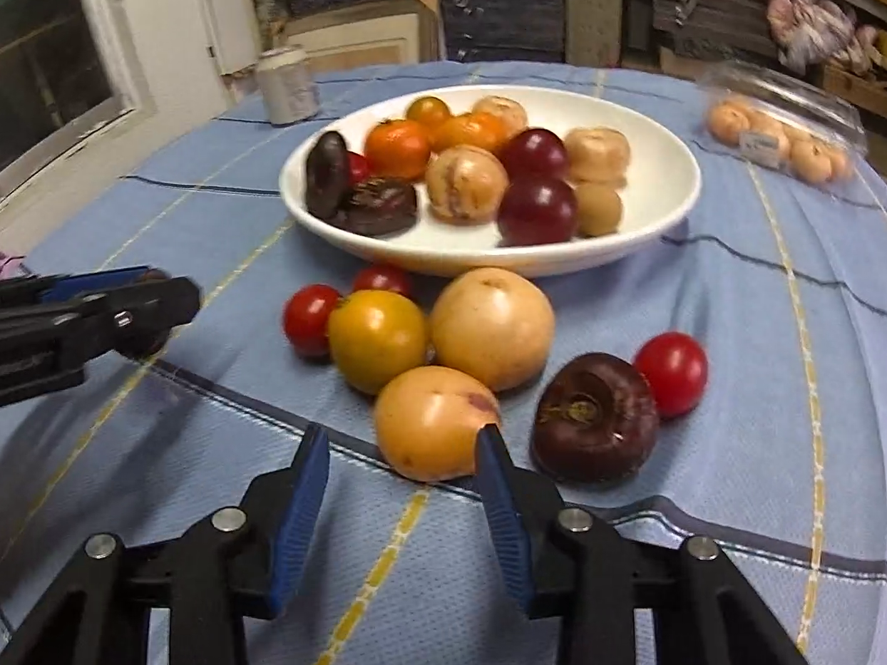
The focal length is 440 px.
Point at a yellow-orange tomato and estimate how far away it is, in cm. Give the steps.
Position in the image: (398, 147)
Endpoints: (364, 150), (430, 150)
Size in pixels = 430 − 364 = 66 px
Real size ≈ 4.1 cm
Depth = focal length × real size / size in pixels = 440 × 4.1 / 66 = 27.3 cm
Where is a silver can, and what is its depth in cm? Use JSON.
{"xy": [286, 83], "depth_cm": 41.8}
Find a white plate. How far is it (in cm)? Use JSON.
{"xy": [663, 179], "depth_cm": 21.9}
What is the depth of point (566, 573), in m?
0.063
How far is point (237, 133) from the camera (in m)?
0.467
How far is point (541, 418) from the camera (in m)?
0.134
